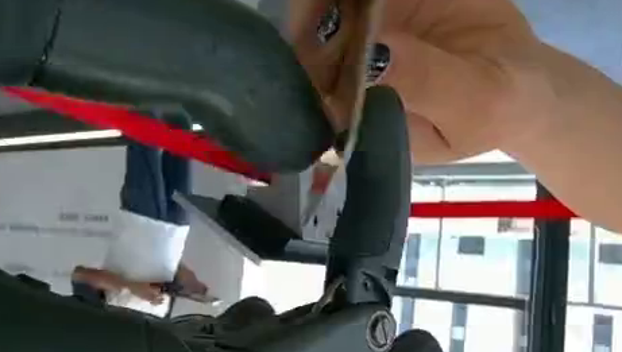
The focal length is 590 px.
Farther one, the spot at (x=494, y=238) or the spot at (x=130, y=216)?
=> I'd go with the spot at (x=494, y=238).
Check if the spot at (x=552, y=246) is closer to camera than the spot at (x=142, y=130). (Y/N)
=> N
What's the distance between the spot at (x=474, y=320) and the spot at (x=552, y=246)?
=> My estimate is 0.73 m.
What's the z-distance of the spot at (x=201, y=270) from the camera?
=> 3.09 m, roughly.
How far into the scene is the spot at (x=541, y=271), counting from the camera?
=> The depth is 3.10 m.
